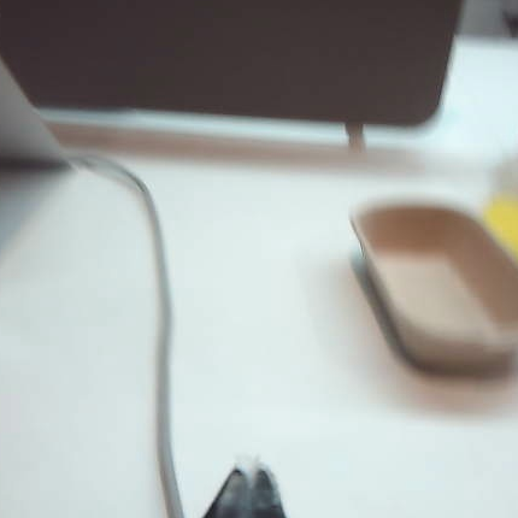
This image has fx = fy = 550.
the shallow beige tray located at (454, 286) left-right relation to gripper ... right
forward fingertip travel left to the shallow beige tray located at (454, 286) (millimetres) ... 325
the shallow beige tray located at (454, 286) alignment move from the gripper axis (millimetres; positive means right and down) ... 135, 173
